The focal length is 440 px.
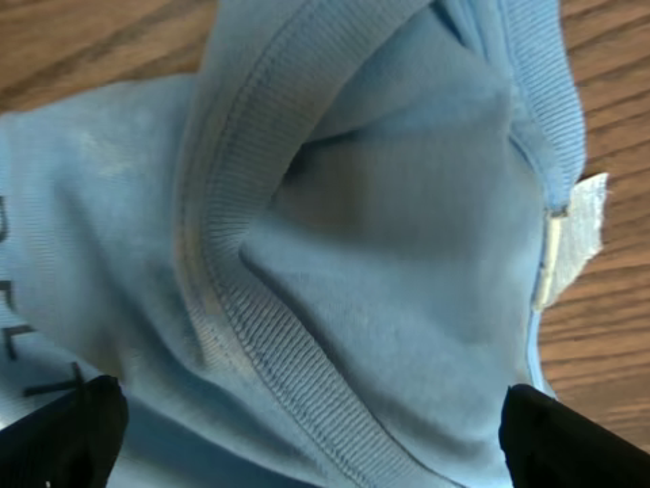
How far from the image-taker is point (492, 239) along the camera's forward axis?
0.11 meters

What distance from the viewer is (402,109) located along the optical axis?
0.354ft

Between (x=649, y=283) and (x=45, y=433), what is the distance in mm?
187

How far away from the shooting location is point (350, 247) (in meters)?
0.11

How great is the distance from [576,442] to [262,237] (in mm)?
77

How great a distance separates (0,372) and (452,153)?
0.427ft

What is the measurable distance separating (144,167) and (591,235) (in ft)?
0.46

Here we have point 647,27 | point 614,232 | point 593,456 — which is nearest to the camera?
point 593,456

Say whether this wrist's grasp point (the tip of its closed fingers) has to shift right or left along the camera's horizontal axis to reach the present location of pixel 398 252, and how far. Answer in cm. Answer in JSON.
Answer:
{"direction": "right", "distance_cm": 2.2}

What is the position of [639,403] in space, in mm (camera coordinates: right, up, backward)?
(127, -64, -178)

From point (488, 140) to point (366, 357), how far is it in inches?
2.53

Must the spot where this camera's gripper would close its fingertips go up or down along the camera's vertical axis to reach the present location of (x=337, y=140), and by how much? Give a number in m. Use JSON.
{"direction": "up", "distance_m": 0.060}

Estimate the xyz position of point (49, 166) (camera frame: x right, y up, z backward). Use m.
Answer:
(-0.067, 0.019, -0.105)

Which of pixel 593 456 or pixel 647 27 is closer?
pixel 593 456

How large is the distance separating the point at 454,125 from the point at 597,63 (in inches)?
2.44

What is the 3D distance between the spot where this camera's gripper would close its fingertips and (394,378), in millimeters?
34

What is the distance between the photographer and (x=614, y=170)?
145mm

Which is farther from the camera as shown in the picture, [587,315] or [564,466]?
[587,315]

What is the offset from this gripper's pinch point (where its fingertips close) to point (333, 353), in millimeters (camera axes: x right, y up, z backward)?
(5, 5, -23)

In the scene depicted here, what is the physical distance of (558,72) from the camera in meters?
0.12

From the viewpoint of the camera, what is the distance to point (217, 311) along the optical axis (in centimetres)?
11.0

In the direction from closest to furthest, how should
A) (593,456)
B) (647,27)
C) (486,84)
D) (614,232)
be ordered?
(593,456) → (486,84) → (647,27) → (614,232)

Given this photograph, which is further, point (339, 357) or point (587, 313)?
point (587, 313)

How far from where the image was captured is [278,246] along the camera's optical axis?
0.11 metres

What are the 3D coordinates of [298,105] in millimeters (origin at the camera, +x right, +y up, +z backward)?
(-6, 32, -101)

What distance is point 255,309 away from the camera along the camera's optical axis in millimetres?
111

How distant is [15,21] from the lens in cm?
12.1
